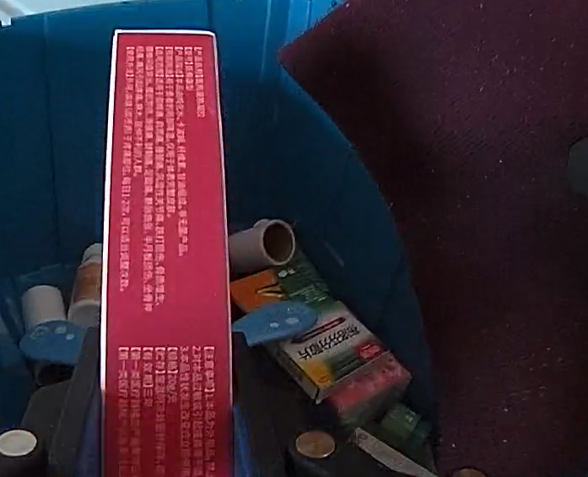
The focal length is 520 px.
1. Let me know the depth of pixel (143, 305). Report lengths in millimeters. Digits only.
105
2. How far away from the viewer does pixel (64, 457) sit? Report lengths in millimeters. Digits only.
75
3. How far is pixel (201, 432) from where the picture was taken? Report lengths in millimeters. Digits only.
101
4. What is the distance between the camera and pixel (195, 255)? Report lengths in millimeters. Digits only.
111
5. How far does the camera sit from pixel (213, 365)? Report lengths in millimeters. Digits only.
105
6. Is pixel (218, 396) out past 300 millimetres from the camera? (yes/no)
no
7. I want to know how far pixel (147, 147) is from the camera. Report lengths in millimeters. Digits only.
116
